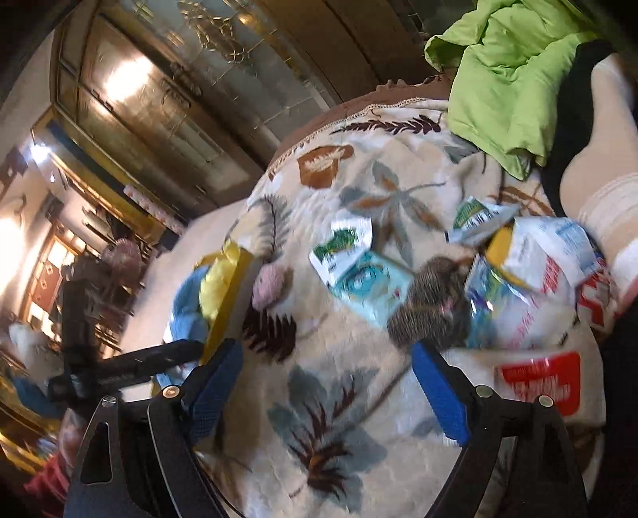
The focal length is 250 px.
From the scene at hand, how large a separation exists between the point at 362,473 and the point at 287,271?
24.0 cm

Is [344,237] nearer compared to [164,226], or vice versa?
[344,237]

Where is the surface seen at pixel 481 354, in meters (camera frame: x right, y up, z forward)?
(0.106, -0.055, 0.136)

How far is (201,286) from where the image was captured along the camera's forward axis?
0.990ft

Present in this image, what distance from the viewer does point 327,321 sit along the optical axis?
0.242 metres

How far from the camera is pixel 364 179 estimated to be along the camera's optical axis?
30.8 centimetres

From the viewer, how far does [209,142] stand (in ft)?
4.051

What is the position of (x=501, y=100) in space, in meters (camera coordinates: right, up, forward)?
(0.223, 0.219, 0.190)

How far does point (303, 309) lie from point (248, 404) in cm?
12.8

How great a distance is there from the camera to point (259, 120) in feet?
3.444

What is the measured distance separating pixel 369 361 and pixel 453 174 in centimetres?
20.8

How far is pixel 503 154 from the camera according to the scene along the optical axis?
19.3cm

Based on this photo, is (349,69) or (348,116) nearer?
(348,116)

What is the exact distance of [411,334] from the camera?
154 millimetres

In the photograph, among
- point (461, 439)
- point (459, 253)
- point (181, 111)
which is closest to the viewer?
point (461, 439)

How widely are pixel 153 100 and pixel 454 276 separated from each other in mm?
1723

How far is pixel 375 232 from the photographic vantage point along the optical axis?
0.859 feet
